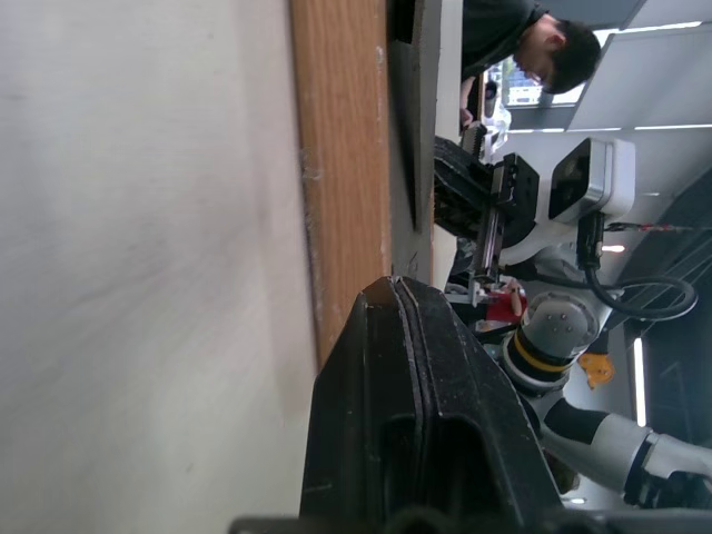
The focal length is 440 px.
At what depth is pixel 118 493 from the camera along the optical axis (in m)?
0.076

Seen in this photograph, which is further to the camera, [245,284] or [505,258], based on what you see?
[505,258]

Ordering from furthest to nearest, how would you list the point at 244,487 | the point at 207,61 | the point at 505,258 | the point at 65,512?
the point at 505,258 > the point at 244,487 > the point at 207,61 > the point at 65,512

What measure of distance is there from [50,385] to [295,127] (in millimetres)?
88

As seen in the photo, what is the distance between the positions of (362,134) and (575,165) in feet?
0.488

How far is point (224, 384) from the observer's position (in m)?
0.105

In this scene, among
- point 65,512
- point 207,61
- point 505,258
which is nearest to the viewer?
point 65,512

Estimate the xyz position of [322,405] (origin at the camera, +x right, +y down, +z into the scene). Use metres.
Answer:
(-0.005, 0.020, 0.064)

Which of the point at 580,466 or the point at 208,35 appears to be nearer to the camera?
the point at 208,35

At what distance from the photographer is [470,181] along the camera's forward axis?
24.9 centimetres

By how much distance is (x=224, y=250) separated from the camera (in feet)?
0.328

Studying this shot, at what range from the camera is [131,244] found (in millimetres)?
75

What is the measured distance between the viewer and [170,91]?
78 millimetres

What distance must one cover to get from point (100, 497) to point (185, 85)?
0.244 feet

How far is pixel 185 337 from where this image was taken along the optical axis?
0.090 m

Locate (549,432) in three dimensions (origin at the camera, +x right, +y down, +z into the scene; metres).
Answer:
(0.178, 0.151, 0.400)

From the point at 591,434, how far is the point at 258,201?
39.0cm

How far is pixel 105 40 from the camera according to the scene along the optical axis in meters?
0.065

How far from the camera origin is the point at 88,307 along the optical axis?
0.220 feet

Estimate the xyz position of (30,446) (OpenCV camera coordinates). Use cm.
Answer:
(-4.6, 2.5, 6.1)

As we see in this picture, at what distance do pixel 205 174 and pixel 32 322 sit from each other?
0.143ft

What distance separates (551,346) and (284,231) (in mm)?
304

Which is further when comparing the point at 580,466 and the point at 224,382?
the point at 580,466
